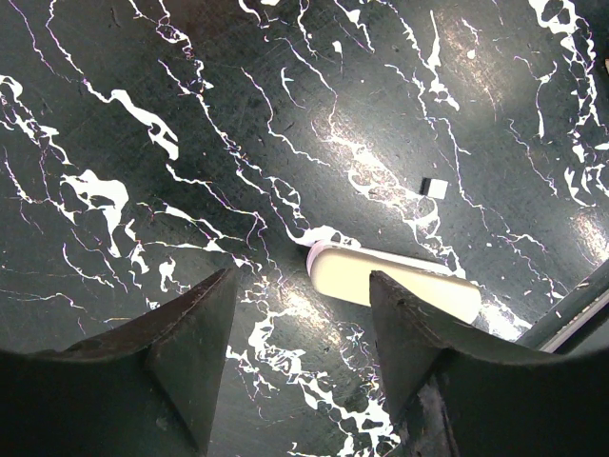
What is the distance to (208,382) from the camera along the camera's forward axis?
0.370ft

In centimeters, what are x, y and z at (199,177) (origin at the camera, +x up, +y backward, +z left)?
(3.5, -23.6, 6.8)

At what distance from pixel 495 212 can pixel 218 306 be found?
0.23 meters

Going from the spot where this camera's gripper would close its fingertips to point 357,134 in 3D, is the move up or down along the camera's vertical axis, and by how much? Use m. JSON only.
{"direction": "up", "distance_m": 0.083}

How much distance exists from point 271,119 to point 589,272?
0.897 ft

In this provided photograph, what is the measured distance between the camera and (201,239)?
0.24 m

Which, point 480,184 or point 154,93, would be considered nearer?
point 154,93

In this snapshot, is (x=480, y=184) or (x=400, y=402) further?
(x=480, y=184)

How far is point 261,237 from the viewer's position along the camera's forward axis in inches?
9.82

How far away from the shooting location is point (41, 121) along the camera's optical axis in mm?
217

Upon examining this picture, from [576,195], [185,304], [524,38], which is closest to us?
[185,304]

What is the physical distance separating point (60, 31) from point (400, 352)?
24.7 centimetres

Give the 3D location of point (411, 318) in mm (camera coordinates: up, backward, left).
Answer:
(-22, -95, -27)

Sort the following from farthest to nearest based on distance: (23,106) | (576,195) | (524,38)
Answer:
1. (576,195)
2. (524,38)
3. (23,106)

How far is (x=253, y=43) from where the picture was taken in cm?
22.5

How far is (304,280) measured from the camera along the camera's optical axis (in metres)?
0.26

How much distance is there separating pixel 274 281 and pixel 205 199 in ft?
0.24

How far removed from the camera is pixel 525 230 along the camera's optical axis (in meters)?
0.28

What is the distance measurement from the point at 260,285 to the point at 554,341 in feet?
0.85

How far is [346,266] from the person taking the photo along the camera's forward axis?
0.22 metres

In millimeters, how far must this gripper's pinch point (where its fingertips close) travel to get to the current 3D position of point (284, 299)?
115

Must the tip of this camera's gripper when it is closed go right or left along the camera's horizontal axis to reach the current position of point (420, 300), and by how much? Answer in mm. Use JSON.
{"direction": "right", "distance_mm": 36}

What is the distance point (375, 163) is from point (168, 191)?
0.14 m

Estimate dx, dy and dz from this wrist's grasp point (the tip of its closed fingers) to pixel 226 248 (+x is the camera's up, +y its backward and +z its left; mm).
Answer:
(9, -98, 51)

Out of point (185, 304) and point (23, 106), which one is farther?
point (23, 106)

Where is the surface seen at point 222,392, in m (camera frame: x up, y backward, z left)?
(-0.117, -0.268, 0.061)

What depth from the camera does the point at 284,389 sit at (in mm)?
275
